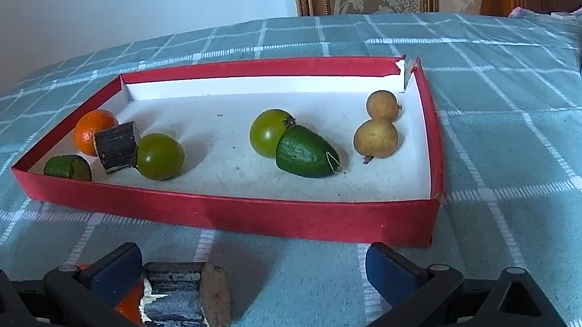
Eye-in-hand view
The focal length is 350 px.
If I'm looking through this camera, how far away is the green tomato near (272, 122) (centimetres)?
About 23.4 cm from the camera.

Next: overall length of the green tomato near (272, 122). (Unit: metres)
Somewhere around 0.033 m.

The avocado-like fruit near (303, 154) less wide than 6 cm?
Yes

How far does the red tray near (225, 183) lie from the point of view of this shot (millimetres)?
Maybe 237 mm.

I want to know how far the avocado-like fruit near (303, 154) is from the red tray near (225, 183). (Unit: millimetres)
They're about 58 mm apart.

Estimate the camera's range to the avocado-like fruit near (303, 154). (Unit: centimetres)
That's 21.4 cm.

